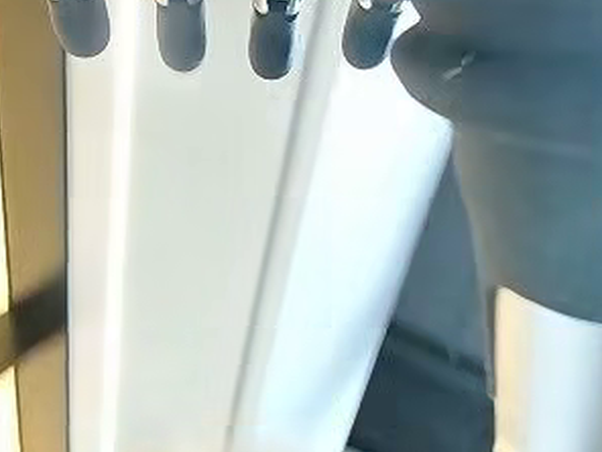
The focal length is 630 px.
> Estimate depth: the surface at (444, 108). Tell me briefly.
It's roughly 78 mm from the lens.
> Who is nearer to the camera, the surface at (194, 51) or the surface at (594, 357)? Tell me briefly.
The closer one is the surface at (594, 357).
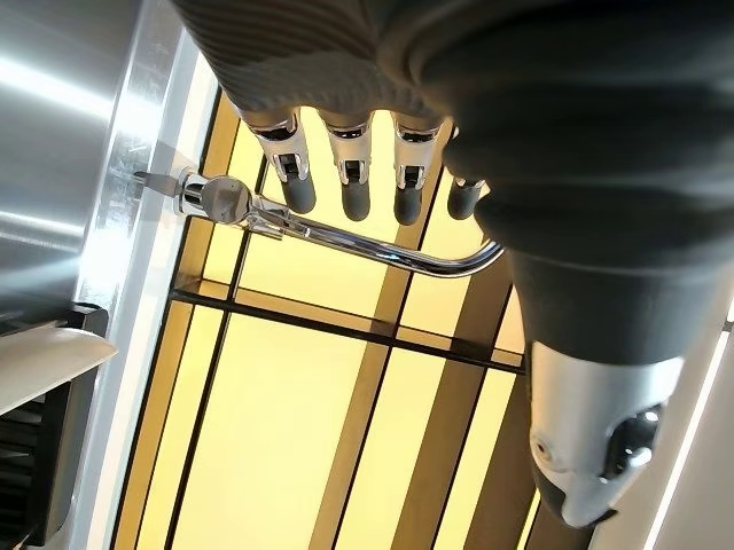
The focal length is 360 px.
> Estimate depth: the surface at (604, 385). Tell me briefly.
It's roughly 66 mm from the lens.
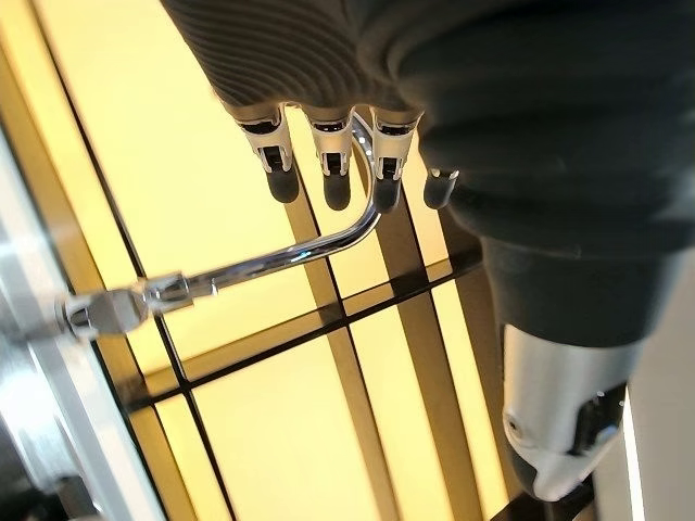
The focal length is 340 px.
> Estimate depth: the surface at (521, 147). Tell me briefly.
It's roughly 54 mm from the lens.
